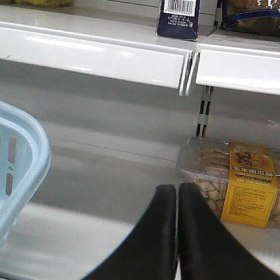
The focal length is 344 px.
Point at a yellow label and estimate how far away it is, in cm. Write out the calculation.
Position in the image: (252, 184)
Edges: (228, 182), (277, 188)
Size in the image = sqrt((277 - 228)**2 + (188 - 182)**2) = 49 px
True size ~ 7.2 cm
Depth = focal length * true size / size in the image = 344 * 7.2 / 49 = 50.5 cm
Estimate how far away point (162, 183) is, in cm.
66.2
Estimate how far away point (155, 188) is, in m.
0.647
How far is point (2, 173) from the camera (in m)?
0.380
